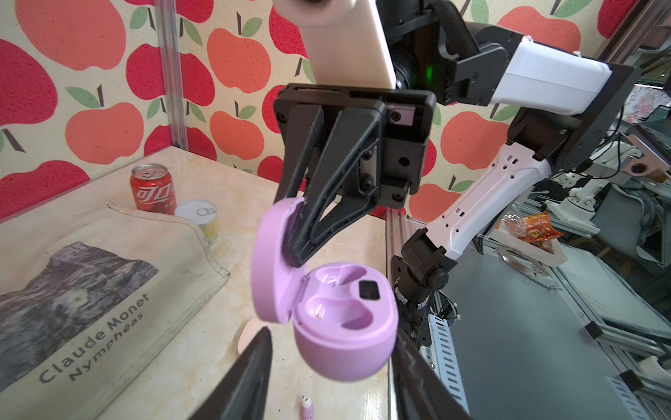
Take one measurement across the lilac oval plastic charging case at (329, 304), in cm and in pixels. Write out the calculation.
Physical span ≈ 6.1 cm
Endpoints: (257, 235), (387, 359)
Span in pixels = √((387 - 257)² + (359 - 235)²) = 180 px
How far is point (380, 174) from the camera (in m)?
0.15
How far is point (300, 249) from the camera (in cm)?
9.9
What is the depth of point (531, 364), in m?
0.46
